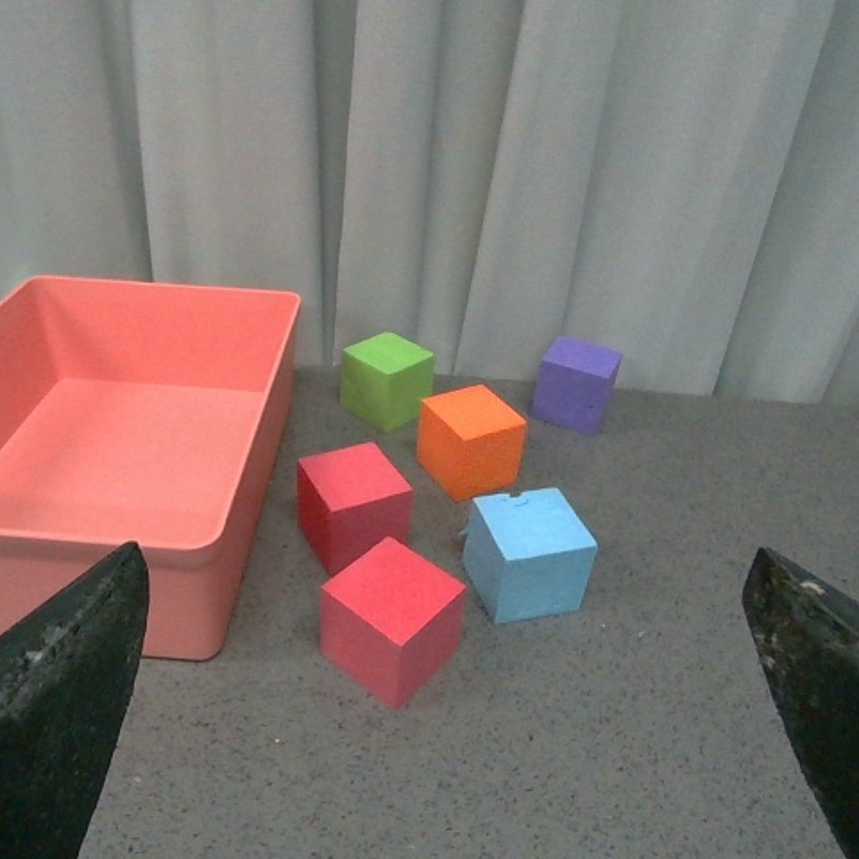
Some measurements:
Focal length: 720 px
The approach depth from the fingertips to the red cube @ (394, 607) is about 21.2 cm.
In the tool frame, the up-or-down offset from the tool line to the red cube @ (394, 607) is 20.6 cm down.
